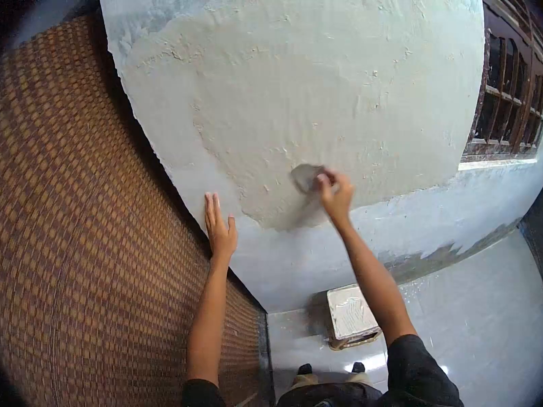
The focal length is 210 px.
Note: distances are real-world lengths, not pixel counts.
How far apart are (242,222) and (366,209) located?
1.351 ft

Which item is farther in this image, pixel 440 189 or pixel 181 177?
pixel 440 189

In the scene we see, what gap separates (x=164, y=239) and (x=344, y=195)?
0.557 metres

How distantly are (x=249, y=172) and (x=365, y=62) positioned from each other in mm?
372

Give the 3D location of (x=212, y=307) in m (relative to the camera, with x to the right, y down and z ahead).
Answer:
(-0.129, 0.221, 0.393)

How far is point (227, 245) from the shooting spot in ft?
1.675

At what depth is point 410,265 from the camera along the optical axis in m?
1.096

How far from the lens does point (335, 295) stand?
3.267 feet

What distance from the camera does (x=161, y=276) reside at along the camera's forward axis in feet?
1.753

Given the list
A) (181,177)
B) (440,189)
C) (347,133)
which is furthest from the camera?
(440,189)

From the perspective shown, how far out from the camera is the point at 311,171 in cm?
51.7

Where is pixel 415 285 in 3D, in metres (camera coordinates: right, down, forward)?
(1.214, 0.692, 1.349)

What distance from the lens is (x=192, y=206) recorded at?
58.2cm

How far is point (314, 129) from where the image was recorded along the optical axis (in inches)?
17.11

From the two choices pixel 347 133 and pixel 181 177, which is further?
pixel 181 177

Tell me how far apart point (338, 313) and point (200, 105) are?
42.83 inches

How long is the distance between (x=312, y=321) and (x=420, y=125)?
54.15 inches

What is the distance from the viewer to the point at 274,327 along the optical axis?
1345 millimetres

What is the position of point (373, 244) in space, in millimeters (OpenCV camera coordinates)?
(444, 175, 817)

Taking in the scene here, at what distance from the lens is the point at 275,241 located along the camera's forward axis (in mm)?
745

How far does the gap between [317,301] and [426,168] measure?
1.058 m

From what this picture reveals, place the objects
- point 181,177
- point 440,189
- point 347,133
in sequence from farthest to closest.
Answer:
point 440,189
point 181,177
point 347,133
